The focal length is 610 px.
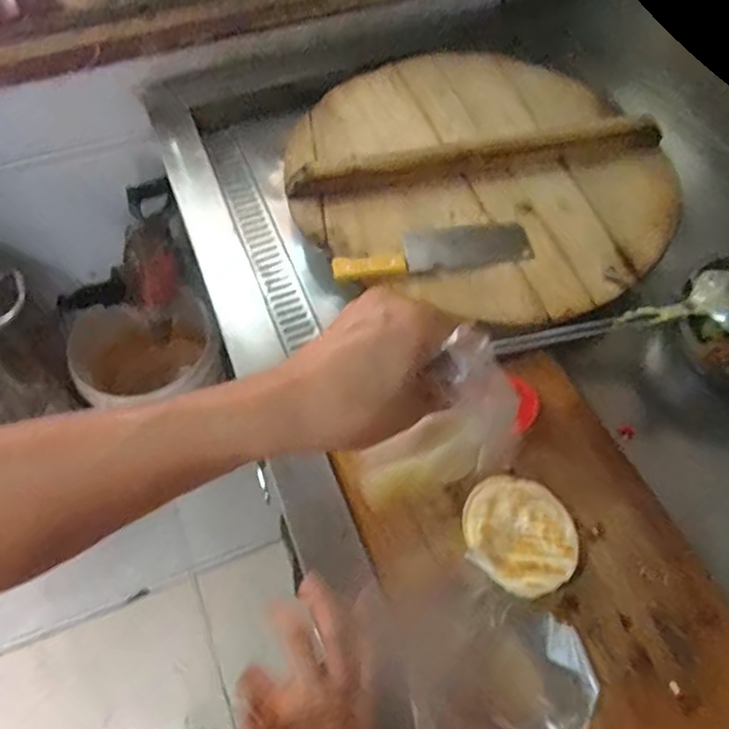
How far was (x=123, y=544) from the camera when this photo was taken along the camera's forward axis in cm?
140.1

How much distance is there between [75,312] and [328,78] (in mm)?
639

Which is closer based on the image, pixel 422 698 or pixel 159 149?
pixel 422 698

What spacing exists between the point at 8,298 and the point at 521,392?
0.85 metres

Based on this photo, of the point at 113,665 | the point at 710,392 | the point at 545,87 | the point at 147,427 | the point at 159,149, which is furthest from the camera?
the point at 113,665

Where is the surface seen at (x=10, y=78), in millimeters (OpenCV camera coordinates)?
(-566, -456, 969)

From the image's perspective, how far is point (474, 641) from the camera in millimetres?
604

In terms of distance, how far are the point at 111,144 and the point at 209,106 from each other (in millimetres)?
190

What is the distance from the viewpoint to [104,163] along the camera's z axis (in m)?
1.11

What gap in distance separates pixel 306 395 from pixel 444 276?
55.3 centimetres

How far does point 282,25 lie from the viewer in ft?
3.47

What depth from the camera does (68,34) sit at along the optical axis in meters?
0.96

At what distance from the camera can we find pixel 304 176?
86.1cm

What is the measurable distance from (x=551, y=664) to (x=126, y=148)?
1.05 meters

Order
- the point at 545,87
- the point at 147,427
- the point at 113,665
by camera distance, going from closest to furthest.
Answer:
the point at 147,427 < the point at 545,87 < the point at 113,665

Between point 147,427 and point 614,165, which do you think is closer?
point 147,427

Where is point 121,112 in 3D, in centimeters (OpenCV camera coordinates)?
(-42.6, -44.1, 106.1)

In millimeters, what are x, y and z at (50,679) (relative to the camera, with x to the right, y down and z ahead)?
(-667, 669, 1290)

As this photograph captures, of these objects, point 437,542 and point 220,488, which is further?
point 220,488

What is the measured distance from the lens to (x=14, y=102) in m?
0.99

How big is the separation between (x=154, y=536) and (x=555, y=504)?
1074 mm

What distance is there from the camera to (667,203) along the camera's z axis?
2.802 feet

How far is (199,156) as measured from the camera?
1.14m
